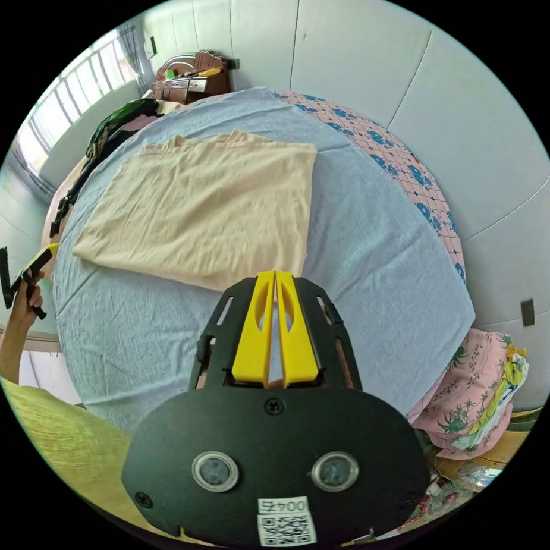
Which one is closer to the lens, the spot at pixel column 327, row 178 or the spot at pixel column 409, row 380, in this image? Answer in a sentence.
The spot at pixel column 409, row 380 is closer to the camera.

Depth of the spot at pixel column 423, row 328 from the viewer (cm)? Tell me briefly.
Depth: 23.2 centimetres.

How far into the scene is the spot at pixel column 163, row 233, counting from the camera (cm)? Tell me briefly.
Looks like 27.1 centimetres.

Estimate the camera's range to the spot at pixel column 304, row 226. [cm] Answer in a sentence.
The spot at pixel column 304, row 226 sits about 27.1 centimetres away.

